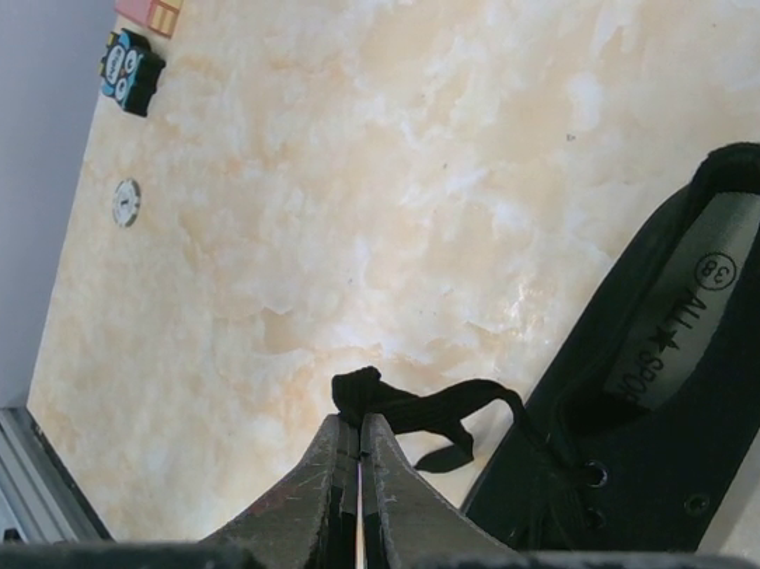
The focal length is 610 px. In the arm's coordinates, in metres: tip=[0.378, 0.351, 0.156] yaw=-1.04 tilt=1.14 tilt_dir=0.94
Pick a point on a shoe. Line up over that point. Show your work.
Shoe: at (714, 307)
Where the gripper would land: (540, 420)
Offset right in the image ≈ 0.065 m
Offset up in the image ≈ 0.033 m
Image right, in the arm's axes = (cos(yaw), sin(yaw)) = (cos(-1.04), sin(-1.04)) = (0.506, -0.862)
Image up, in the arm's axes = (-sin(yaw), cos(yaw)) = (0.862, 0.506)
Move = offset right · image right + offset up · image up = 0.065 · (0.506, -0.862) + 0.033 · (0.862, 0.506) = (0.061, -0.039) m
New position = tip + move = (0.378, 0.351) + (0.061, -0.039) = (0.439, 0.312) m
Distance to move = √(0.061² + (-0.039)²) = 0.072 m
Already lined up (within 0.02 m)? 0.072 ≥ 0.02, so no
